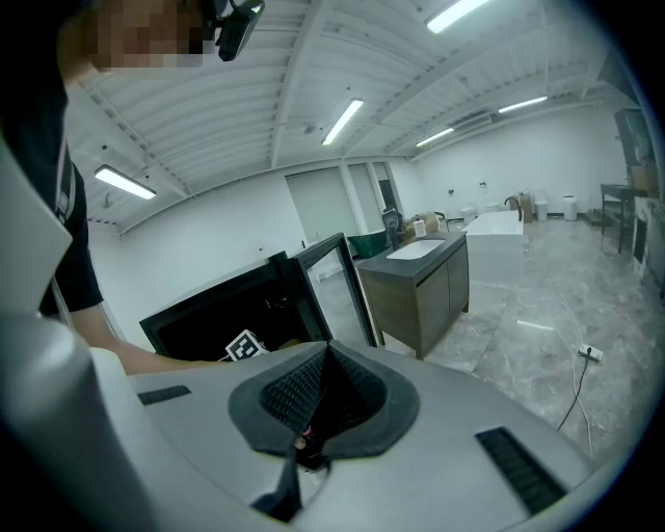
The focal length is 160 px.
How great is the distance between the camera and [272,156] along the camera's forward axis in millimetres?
2692

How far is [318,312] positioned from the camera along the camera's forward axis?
31.6 centimetres

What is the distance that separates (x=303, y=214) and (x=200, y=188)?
2.408 m

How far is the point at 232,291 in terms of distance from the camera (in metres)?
0.296

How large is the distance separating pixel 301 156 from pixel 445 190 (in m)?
4.516

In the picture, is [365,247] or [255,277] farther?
[365,247]

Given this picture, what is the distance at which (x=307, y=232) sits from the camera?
373.6cm

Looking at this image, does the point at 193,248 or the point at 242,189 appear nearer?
the point at 193,248

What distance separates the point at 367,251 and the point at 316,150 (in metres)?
2.819

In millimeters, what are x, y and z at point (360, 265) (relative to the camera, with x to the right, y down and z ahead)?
(211, 20, 1135)

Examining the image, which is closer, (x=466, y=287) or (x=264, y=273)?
(x=264, y=273)

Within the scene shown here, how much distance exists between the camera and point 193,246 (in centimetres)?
263.4

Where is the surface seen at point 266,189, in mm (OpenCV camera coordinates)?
(-1465, -1659, 3230)

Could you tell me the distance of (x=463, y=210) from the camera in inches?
141.19

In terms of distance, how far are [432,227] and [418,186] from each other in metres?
2.530

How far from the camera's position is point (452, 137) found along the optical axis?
10.005 feet

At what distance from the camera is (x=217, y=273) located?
9.414 feet

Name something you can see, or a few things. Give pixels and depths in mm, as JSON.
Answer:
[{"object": "sink", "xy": [416, 249], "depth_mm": 1038}]
